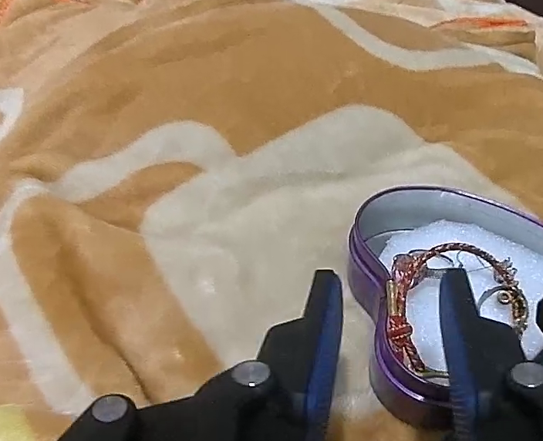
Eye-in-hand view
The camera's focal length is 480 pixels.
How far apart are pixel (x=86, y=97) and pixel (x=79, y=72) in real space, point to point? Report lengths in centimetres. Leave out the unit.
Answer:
2.3
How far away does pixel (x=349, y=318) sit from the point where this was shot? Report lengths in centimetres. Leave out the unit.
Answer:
19.5
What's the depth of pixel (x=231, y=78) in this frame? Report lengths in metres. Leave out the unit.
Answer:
0.259
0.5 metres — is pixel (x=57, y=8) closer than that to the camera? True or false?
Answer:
True.
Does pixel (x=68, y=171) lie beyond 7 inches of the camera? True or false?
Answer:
True.
